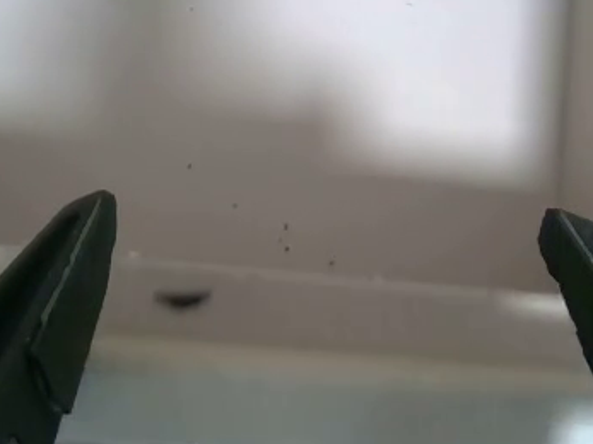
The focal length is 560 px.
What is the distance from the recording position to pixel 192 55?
307mm

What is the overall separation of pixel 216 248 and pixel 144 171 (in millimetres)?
57

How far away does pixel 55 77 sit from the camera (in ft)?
0.978

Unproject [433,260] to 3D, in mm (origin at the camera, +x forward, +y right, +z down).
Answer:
(316, 77, 22)

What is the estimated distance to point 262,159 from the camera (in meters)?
0.310

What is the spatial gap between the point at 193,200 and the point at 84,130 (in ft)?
0.223

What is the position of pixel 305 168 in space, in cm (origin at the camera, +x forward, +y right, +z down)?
(31.2, 0.5, -3.0)

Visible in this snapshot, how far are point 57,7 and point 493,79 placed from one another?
24.4cm

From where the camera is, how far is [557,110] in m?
0.325

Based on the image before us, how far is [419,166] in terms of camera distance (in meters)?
0.319

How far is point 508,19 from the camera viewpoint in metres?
0.324

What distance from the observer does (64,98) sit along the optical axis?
297 mm

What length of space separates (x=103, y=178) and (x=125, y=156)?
1.7 cm

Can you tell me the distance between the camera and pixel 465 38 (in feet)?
1.056

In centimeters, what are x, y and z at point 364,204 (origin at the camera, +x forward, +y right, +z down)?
(31.5, 3.8, -1.0)

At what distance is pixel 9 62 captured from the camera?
0.968 feet

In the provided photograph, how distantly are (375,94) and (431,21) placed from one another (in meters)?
0.053

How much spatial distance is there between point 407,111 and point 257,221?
0.105 metres
